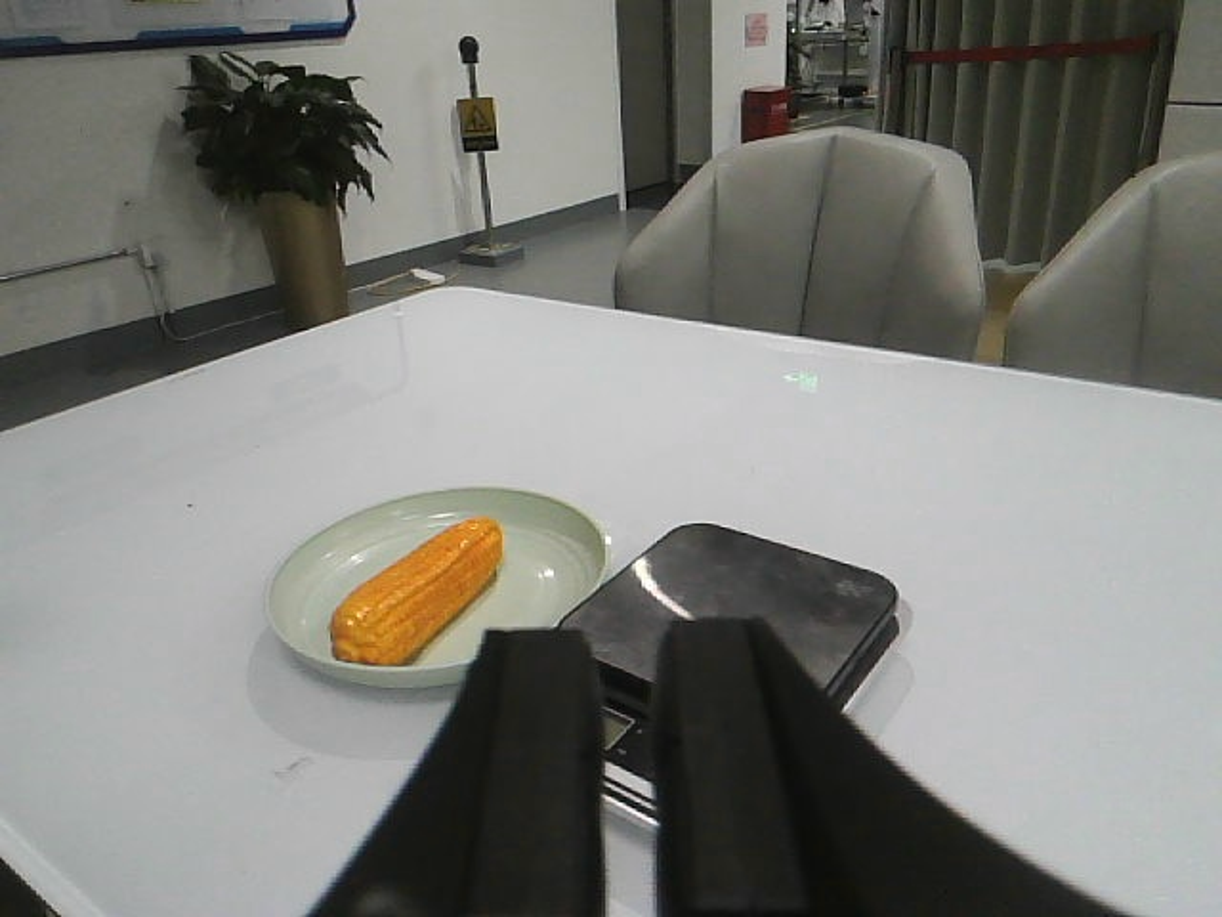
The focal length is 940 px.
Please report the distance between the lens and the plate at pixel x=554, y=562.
58.6 centimetres
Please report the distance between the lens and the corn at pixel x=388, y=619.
48.4 centimetres
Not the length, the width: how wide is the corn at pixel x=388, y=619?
4.4 centimetres
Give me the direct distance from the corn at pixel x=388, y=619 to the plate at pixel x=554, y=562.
13.1 centimetres
